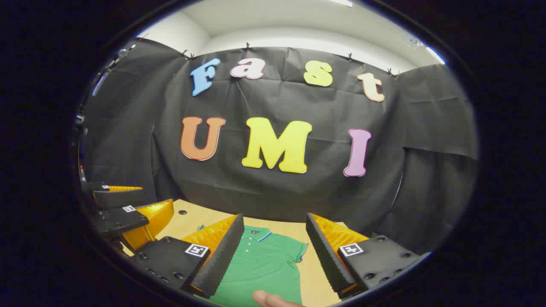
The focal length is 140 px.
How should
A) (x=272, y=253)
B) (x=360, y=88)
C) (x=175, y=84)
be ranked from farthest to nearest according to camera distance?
(x=360, y=88), (x=175, y=84), (x=272, y=253)

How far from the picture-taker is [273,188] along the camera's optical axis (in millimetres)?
732

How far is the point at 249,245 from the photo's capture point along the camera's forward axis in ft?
1.57

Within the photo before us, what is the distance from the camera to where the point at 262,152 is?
2.430 feet

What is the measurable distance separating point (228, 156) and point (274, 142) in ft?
0.89

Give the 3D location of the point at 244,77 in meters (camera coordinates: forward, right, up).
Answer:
(0.794, -0.203, 0.633)

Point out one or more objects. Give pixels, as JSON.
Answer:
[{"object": "shirt", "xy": [260, 264]}]

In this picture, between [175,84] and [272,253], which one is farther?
[175,84]

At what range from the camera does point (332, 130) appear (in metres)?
0.76

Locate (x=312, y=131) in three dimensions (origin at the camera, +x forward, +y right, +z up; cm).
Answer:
(75.5, 22.4, 16.6)

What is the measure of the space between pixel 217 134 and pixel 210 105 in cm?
23.9

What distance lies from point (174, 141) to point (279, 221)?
2.903 feet

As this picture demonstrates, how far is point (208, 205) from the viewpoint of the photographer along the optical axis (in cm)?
74.8

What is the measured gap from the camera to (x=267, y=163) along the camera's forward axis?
735mm

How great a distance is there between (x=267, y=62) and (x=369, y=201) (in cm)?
138.5

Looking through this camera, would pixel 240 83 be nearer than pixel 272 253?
No

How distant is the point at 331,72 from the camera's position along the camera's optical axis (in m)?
0.81

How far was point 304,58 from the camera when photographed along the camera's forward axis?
2.697 ft
